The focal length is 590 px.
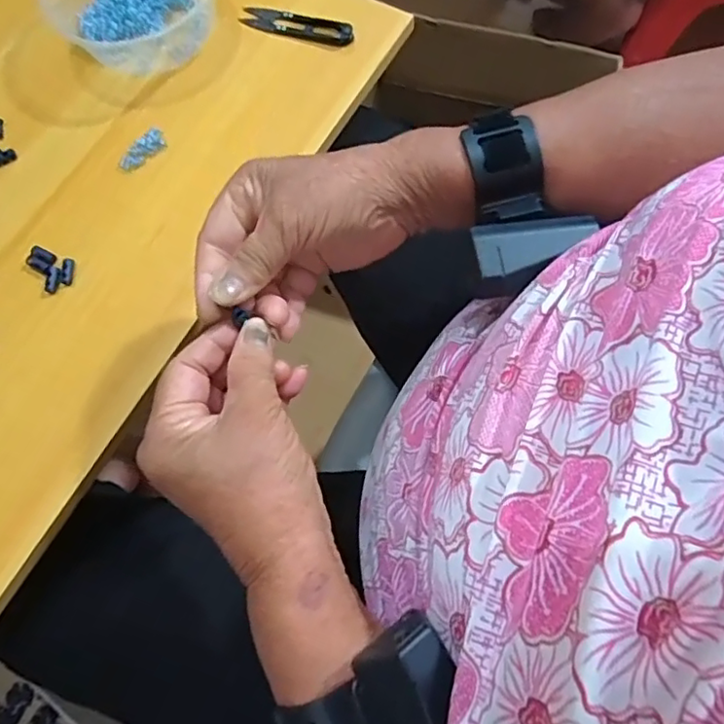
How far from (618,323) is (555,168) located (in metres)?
0.12

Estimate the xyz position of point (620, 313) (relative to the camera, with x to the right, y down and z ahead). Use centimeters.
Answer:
(9.4, -1.8, 21.4)

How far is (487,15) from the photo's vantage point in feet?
3.83

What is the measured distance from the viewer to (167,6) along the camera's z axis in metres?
0.50

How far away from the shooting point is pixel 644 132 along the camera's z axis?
10.85 inches

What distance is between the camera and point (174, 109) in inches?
18.62

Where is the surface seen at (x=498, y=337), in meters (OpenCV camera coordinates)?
(0.064, -0.012, 0.275)

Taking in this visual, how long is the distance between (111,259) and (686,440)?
15.73 inches

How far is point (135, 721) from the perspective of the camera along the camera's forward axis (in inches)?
16.38

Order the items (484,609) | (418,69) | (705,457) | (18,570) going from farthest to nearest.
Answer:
(418,69)
(18,570)
(484,609)
(705,457)

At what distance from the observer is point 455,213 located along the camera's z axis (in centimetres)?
31.1

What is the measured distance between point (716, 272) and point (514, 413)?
90mm

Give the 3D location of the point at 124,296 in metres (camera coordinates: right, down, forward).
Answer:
(-0.176, -0.050, 0.439)

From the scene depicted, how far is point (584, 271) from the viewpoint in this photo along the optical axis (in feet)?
0.84

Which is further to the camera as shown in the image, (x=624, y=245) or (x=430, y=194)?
(x=430, y=194)

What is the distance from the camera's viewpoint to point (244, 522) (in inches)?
10.38

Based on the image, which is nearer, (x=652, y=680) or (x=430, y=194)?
(x=652, y=680)

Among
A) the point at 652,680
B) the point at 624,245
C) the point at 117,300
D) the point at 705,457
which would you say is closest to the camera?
the point at 652,680

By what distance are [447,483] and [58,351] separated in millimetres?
316

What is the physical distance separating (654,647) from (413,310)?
354mm

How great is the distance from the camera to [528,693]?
0.589ft

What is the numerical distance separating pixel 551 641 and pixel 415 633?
0.06 metres
